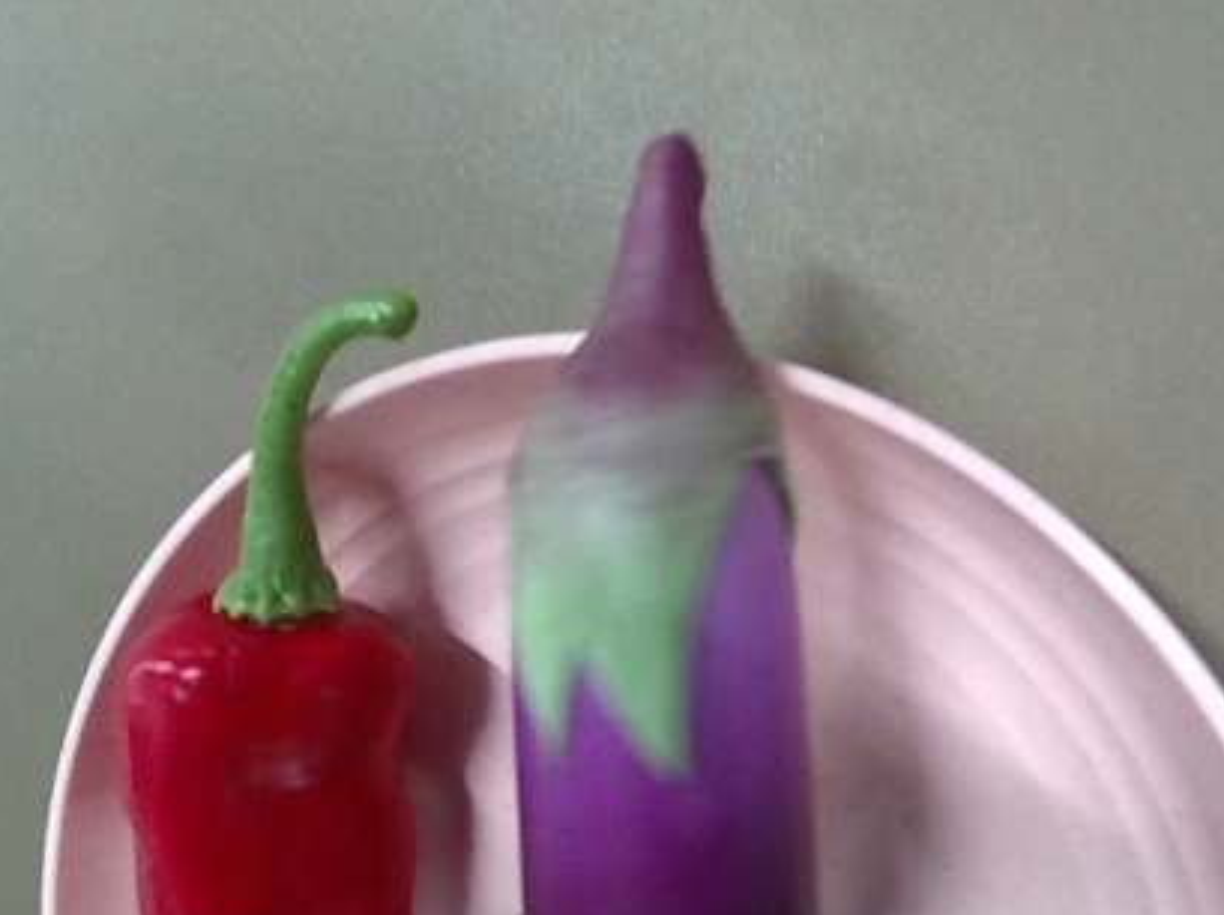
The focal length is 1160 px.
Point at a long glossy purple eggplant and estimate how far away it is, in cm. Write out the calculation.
Position in the image: (671, 865)
Opposite edges: (518, 715), (803, 708)
Apparent size = sqrt((803 - 518)^2 + (715 - 708)^2) = 285 px
Real size ≈ 3.4 cm
Distance from the camera = focal length * real size / apparent size = 1160 * 3.4 / 285 = 13.8 cm
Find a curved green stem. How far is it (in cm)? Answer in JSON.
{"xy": [276, 530], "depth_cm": 16.7}
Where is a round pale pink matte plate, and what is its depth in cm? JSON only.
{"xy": [1105, 746], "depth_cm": 14.8}
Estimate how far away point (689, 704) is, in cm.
12.9
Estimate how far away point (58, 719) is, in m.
0.233
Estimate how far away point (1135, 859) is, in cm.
14.9
